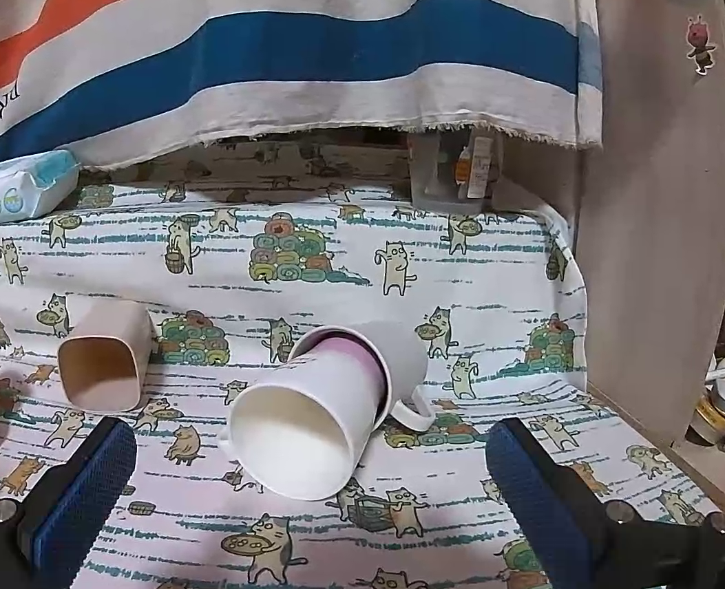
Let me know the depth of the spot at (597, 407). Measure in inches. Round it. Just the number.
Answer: 14
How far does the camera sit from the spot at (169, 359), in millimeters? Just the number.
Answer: 393
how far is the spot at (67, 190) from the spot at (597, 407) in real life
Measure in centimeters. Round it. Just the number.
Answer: 61
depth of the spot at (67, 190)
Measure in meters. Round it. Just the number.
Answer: 0.39
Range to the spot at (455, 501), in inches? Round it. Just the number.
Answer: 9
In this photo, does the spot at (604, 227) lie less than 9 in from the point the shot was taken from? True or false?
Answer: false
